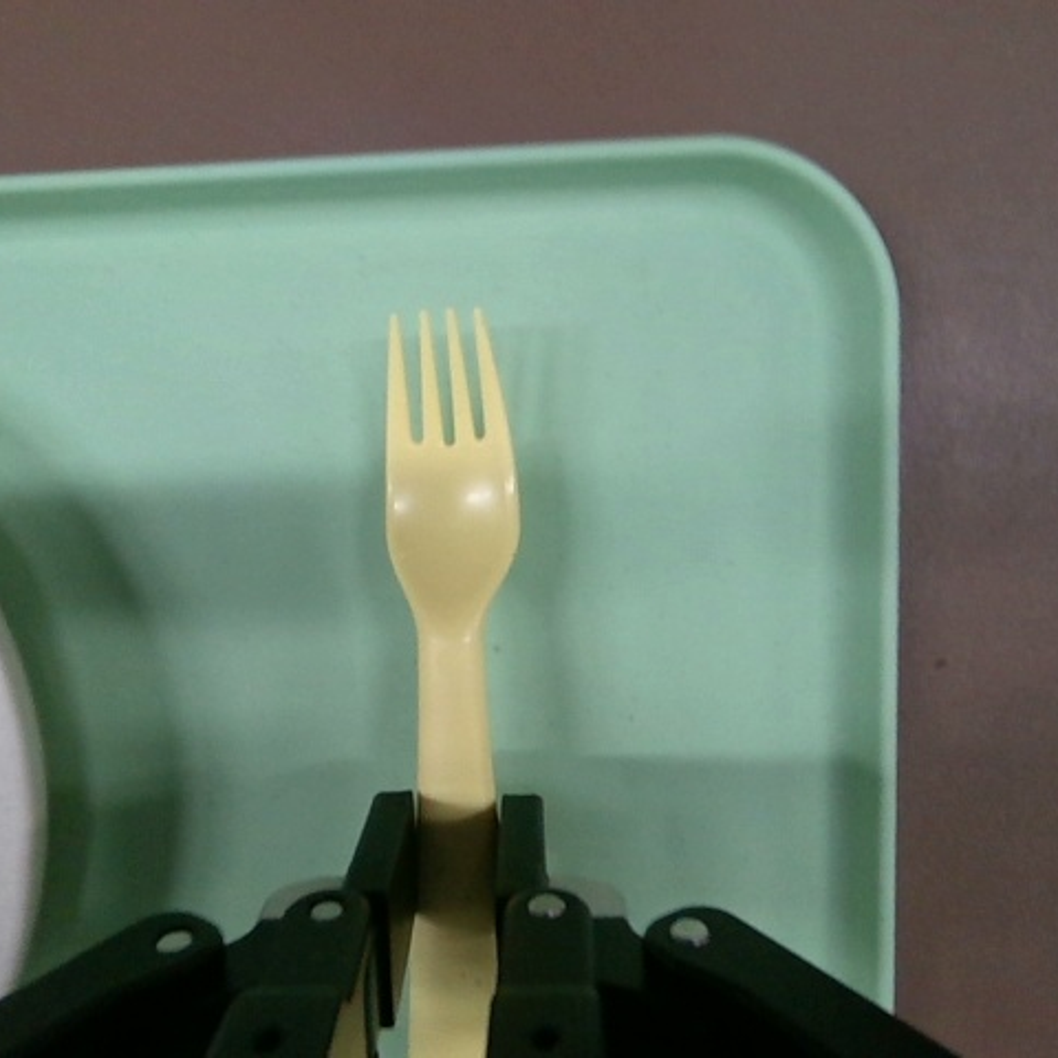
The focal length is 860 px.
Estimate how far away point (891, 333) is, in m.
0.162
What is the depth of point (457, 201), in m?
0.171
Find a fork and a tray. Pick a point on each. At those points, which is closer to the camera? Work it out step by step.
Fork: pixel (452, 494), depth ≈ 15.3 cm
Tray: pixel (124, 369), depth ≈ 18.0 cm
Depths: 15.3 < 18.0
Closer to the camera: fork
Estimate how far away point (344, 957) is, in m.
0.107
